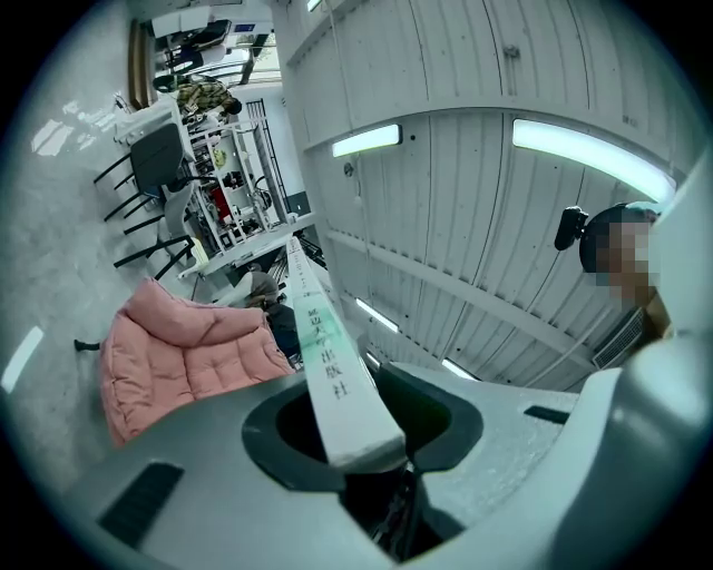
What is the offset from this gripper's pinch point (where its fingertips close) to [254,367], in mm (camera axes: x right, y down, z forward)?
(-556, 398, 644)

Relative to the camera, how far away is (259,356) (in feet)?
2.618

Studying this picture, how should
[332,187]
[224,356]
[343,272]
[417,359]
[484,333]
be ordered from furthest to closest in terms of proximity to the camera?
[343,272], [417,359], [332,187], [484,333], [224,356]

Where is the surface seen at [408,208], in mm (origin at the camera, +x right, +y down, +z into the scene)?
(679, -1013, 2149)

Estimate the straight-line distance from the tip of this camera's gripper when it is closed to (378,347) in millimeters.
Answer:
5861

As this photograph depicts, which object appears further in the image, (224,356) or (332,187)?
(332,187)

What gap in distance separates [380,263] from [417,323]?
1.432 metres

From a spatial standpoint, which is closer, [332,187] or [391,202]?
[391,202]

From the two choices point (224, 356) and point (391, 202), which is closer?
point (224, 356)

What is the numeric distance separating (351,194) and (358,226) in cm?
63.1

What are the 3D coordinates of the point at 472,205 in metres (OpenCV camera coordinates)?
(1.199, -0.813, 1.485)

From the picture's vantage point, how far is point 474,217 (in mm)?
1542

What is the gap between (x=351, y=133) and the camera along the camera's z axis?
6.338 feet

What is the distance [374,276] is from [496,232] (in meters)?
2.511

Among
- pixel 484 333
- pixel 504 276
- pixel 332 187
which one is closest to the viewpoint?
pixel 504 276

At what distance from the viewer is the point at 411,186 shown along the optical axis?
1923 millimetres

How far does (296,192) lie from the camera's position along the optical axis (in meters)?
4.569

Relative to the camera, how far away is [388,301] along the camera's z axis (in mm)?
3737

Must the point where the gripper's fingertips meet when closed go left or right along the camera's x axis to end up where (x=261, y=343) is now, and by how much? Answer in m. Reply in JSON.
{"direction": "left", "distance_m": 0.563}

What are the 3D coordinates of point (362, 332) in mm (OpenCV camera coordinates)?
(133, 1616, 5345)

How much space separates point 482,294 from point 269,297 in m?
3.033

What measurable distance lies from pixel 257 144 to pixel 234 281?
12.515 feet

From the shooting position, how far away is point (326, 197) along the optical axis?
138.93 inches

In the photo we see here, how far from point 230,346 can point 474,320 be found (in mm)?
2759

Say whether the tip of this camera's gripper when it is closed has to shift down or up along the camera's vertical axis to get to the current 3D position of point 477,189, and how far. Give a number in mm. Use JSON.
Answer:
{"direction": "up", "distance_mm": 986}

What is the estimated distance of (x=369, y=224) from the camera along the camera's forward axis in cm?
293.5

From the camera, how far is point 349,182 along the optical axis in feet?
8.980
